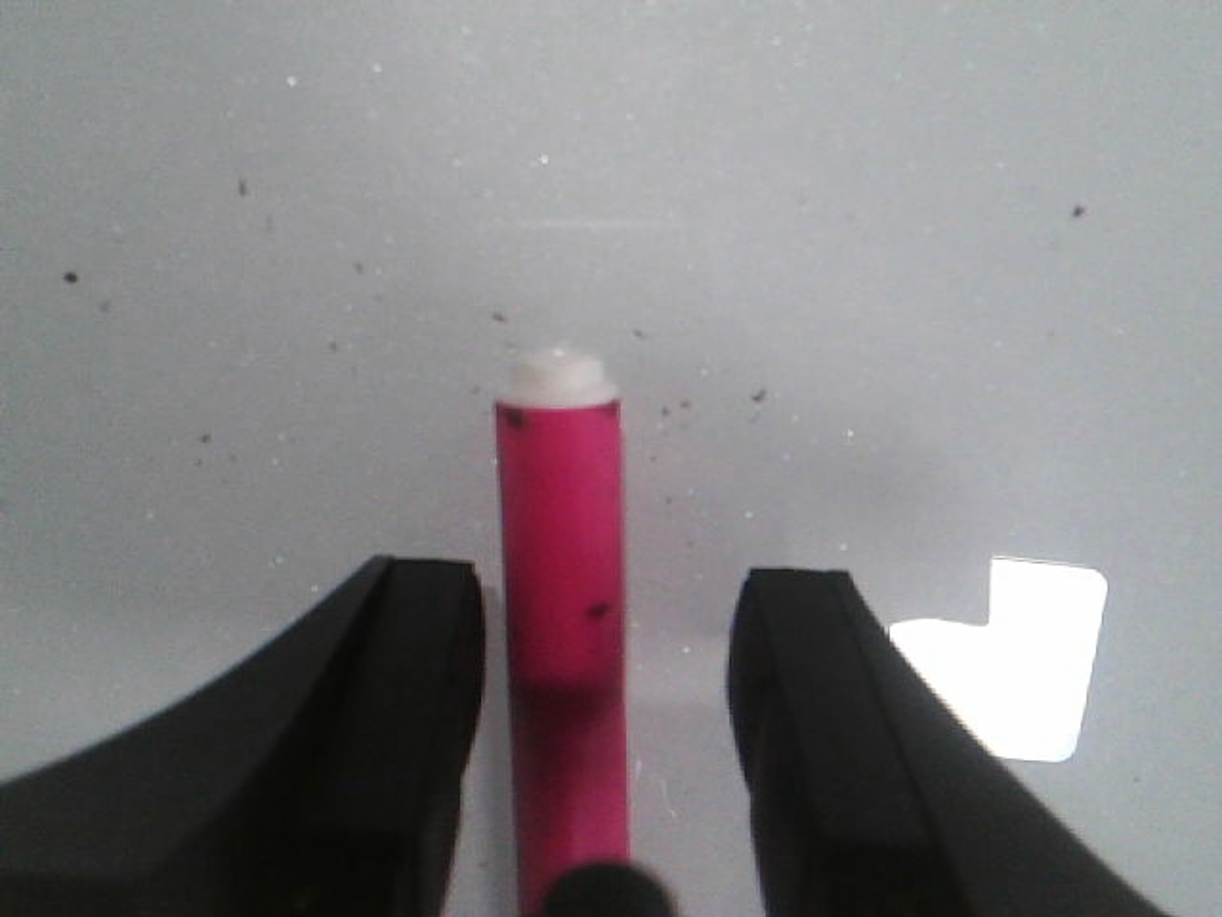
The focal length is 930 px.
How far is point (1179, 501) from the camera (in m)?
0.126
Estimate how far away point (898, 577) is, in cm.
12.8
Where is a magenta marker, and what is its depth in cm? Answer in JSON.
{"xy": [558, 411], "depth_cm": 11.2}
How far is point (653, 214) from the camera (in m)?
0.122
